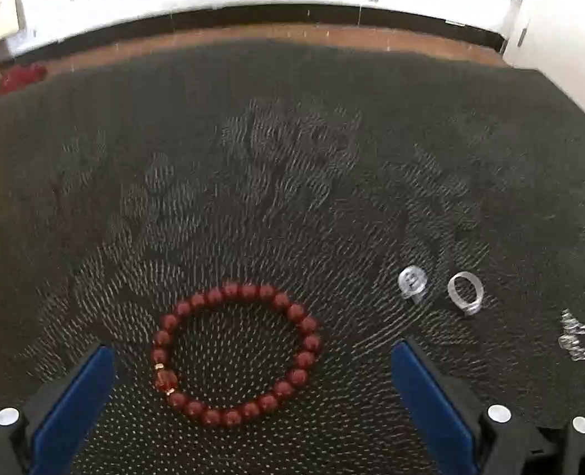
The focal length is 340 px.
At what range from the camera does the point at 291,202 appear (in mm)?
183

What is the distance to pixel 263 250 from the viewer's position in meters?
0.167

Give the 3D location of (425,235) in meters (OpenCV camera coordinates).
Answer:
(0.073, -0.001, 0.178)

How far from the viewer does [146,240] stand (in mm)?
165

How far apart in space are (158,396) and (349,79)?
257 mm

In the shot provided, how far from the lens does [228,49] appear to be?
0.275m

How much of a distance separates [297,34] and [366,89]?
1190mm

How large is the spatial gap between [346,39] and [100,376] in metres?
1.434

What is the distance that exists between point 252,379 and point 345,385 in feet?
0.131

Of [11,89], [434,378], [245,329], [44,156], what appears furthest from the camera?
[11,89]

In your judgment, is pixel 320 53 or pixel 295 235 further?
pixel 320 53

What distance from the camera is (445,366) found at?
14.1cm

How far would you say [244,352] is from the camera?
140mm

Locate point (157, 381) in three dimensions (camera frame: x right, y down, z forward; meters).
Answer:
(-0.055, 0.060, 0.126)

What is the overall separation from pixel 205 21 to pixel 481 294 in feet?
4.776

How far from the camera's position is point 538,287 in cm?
16.6

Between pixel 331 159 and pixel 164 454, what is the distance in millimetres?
180

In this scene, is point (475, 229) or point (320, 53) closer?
point (475, 229)

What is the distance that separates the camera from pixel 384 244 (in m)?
0.173

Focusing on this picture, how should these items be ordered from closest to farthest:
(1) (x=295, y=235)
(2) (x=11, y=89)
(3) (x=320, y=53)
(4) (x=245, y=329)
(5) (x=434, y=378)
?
(5) (x=434, y=378)
(4) (x=245, y=329)
(1) (x=295, y=235)
(3) (x=320, y=53)
(2) (x=11, y=89)

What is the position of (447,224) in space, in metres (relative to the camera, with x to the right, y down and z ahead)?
(0.090, -0.008, 0.184)

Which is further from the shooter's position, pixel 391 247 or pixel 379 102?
pixel 379 102

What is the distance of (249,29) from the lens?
1.221 m
